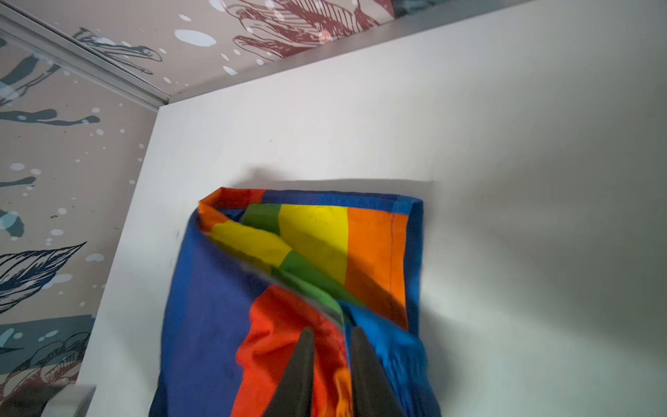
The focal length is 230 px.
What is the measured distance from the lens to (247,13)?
0.274 m

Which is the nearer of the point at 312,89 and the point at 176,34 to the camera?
the point at 312,89

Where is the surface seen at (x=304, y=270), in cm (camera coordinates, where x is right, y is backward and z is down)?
(-2.1, -17.4, 4.5)

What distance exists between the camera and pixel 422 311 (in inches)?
5.79

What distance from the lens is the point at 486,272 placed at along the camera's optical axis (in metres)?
0.133

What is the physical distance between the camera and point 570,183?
0.398 feet

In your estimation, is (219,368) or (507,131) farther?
(219,368)

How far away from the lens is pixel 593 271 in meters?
0.111

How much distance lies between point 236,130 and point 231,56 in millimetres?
128

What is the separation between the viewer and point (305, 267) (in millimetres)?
175

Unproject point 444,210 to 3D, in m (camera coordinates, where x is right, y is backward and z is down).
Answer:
(0.073, -0.152, 0.003)

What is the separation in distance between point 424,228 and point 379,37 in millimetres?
188

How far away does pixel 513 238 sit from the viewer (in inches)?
5.10

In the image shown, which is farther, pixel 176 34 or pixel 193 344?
pixel 176 34

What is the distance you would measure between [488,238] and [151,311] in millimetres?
425

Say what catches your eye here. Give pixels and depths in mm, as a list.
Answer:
- shorts (306, 253): 192 mm

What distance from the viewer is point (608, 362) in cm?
10.3

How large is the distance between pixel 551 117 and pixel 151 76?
2.061 ft
